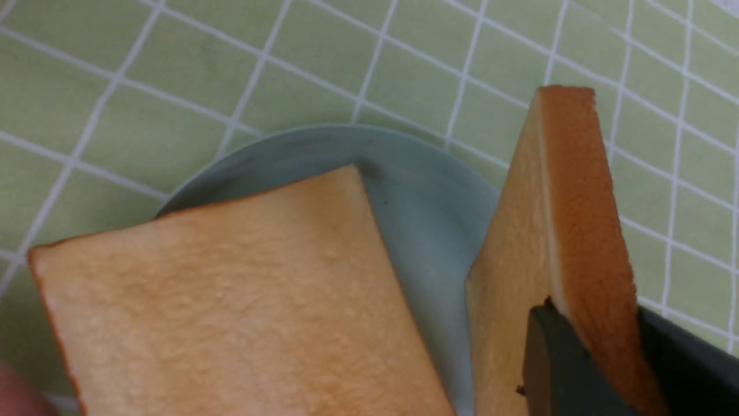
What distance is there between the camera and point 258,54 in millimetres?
247

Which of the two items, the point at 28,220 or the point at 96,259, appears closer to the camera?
the point at 96,259

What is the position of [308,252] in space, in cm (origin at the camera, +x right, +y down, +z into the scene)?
(-2.5, 1.2, 18.2)

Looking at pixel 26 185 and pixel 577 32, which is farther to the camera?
pixel 577 32

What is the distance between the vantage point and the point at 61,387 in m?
0.18

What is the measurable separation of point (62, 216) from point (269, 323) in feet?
0.32

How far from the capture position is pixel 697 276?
29.9cm

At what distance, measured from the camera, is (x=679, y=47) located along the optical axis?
350 millimetres

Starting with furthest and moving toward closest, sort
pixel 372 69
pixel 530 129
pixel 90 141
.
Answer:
1. pixel 372 69
2. pixel 90 141
3. pixel 530 129

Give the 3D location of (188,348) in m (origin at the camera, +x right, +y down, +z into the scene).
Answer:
(-0.060, 0.041, 0.165)

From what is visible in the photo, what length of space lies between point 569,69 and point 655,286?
0.13 meters

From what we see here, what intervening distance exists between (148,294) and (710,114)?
349 mm

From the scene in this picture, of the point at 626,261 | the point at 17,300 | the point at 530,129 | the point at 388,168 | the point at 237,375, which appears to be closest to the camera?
the point at 626,261

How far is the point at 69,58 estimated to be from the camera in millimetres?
218

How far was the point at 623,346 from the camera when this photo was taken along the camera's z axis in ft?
0.31

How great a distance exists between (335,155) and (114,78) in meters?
0.10

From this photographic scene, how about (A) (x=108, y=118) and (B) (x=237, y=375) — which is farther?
(A) (x=108, y=118)

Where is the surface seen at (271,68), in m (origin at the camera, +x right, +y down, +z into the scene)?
(-0.052, -0.070, 0.247)

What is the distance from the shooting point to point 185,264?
17.3cm

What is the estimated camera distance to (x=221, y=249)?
0.18 metres

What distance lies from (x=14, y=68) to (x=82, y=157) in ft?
0.15

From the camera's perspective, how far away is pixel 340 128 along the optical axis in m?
0.23

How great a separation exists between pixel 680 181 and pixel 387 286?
0.732 ft
